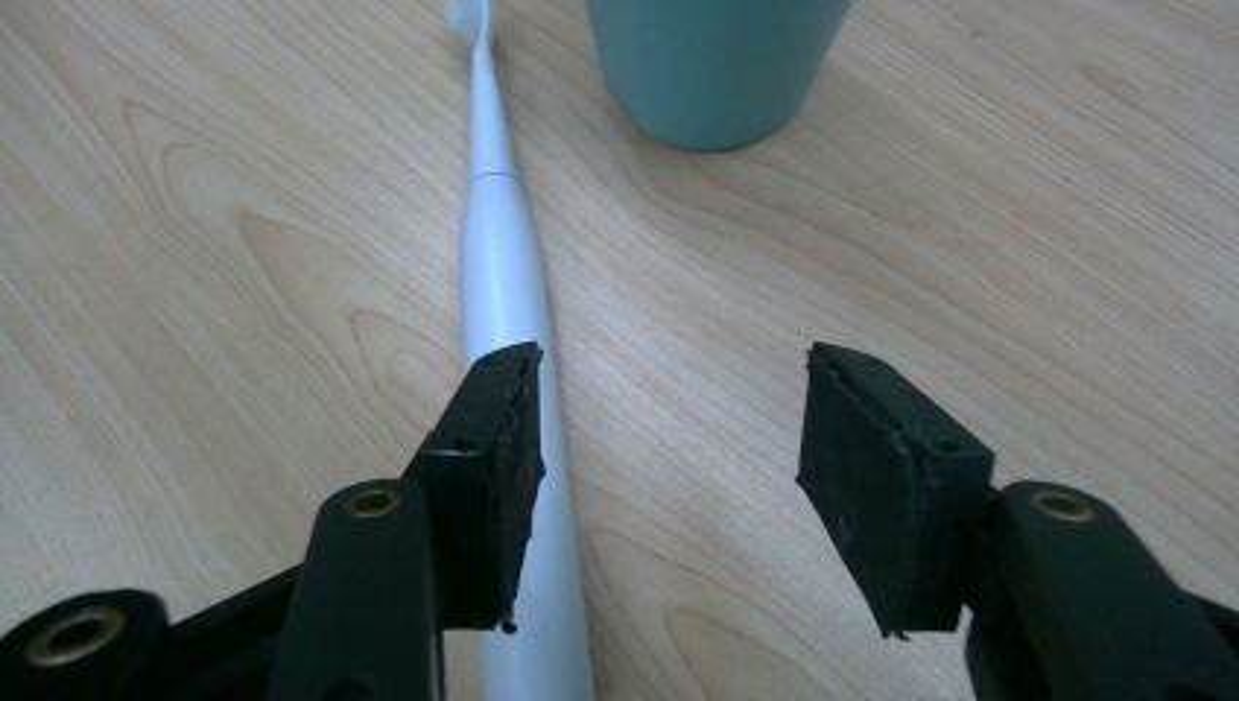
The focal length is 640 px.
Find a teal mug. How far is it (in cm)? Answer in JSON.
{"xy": [711, 62], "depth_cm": 17.1}
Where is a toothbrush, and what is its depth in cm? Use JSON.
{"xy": [536, 661], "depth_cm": 14.8}
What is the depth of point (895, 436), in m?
0.07
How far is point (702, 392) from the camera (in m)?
0.18
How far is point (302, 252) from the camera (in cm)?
20.3
